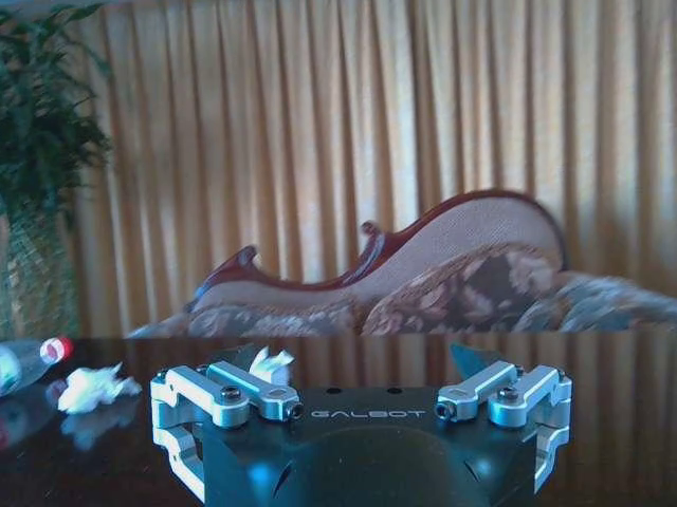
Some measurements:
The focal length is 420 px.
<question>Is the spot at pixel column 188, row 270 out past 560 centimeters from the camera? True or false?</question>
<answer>false</answer>
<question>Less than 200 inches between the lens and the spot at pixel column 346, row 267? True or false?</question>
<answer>true</answer>
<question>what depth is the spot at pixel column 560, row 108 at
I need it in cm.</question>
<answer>218.2 centimeters</answer>
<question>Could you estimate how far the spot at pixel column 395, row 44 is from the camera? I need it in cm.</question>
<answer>223.7 centimeters</answer>
